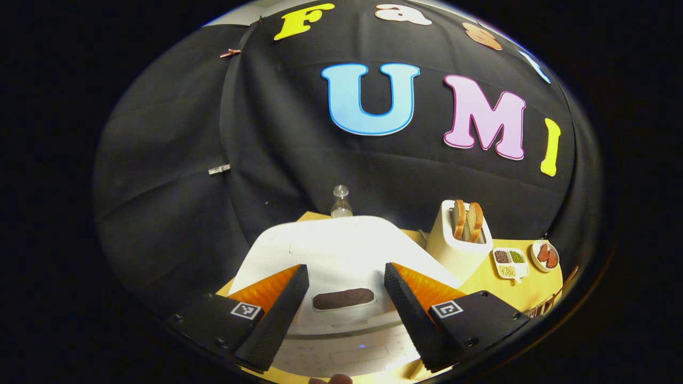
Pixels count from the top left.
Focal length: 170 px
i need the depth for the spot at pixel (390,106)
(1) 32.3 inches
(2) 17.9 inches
(2)
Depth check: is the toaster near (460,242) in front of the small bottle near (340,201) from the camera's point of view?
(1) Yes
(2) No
(1)
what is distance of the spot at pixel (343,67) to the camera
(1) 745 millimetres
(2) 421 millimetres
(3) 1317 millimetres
(2)
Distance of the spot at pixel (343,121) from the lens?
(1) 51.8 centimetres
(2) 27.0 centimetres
(1)
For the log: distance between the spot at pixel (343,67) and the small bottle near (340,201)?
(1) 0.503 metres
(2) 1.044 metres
(1)
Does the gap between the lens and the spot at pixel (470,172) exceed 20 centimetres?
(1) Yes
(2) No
(1)
